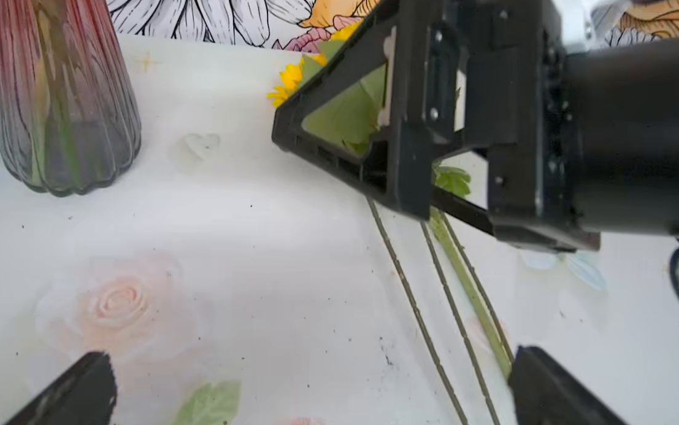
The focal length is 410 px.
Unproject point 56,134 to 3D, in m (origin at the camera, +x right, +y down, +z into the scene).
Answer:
(-0.197, -0.051, 0.272)

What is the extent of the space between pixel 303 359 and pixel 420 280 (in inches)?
4.72

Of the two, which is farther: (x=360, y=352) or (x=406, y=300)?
(x=406, y=300)

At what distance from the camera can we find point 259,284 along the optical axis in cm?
32.6

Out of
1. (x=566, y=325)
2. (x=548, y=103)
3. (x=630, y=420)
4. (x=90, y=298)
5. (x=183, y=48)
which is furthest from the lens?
(x=183, y=48)

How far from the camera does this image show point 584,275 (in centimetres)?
42.2

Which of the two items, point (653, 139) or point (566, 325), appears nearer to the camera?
point (653, 139)

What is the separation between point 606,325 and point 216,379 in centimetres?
33.1

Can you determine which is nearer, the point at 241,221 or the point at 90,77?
the point at 90,77

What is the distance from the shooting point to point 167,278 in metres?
0.31

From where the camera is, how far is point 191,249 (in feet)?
1.07

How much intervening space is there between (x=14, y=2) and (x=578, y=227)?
0.29 meters

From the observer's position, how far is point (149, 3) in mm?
439

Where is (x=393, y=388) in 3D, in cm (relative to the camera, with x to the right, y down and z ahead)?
(3.6, 11.1, 31.0)

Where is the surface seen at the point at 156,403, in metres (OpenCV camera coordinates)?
(-0.112, 0.106, 0.265)

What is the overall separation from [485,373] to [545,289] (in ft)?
0.36

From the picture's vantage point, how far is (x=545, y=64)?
0.11 meters

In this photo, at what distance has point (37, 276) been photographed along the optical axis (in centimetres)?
28.5

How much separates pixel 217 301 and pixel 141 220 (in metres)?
0.09

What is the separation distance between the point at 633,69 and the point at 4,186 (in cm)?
40.0

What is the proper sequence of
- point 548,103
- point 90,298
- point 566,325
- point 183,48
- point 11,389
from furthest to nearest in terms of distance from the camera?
point 183,48 > point 566,325 > point 90,298 > point 11,389 > point 548,103

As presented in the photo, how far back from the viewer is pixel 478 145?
115 millimetres

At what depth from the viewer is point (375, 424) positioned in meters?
0.29
